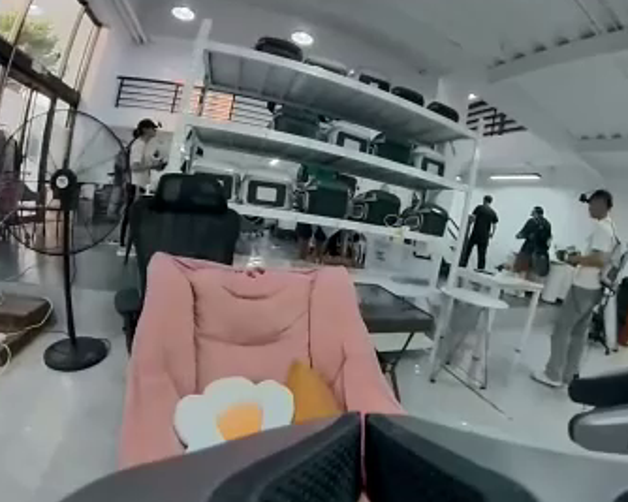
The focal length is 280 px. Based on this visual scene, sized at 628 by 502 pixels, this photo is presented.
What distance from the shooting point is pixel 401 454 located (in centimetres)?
7.3

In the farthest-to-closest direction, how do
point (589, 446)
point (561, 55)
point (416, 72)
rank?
point (416, 72) > point (561, 55) > point (589, 446)

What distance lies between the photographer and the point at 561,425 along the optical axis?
1.25 m

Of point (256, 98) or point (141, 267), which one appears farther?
point (256, 98)

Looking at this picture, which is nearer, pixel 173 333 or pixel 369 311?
pixel 173 333

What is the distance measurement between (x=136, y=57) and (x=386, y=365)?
26.888 ft

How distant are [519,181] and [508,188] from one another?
27.9 centimetres

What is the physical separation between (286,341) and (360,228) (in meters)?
1.05

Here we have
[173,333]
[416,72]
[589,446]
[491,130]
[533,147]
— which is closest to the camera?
[589,446]

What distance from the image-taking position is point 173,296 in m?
0.76

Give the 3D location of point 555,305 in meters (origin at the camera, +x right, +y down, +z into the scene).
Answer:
(4.237, 0.923, 3.865)

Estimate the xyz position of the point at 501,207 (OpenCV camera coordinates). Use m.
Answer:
(3.780, -0.953, 5.017)

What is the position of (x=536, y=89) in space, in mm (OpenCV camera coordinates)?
(2410, -1900, 2383)

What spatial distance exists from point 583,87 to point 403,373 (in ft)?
11.16

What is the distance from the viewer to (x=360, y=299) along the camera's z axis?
142.6 cm

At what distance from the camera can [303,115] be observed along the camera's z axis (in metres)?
1.78

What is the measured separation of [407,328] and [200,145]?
1844 millimetres

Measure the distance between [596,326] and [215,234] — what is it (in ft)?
15.58

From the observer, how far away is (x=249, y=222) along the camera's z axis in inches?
87.52

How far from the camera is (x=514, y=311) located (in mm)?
3600

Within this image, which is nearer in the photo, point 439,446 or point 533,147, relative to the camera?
point 439,446

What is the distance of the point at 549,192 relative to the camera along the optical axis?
411.8 centimetres

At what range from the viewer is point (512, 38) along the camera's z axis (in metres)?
1.85
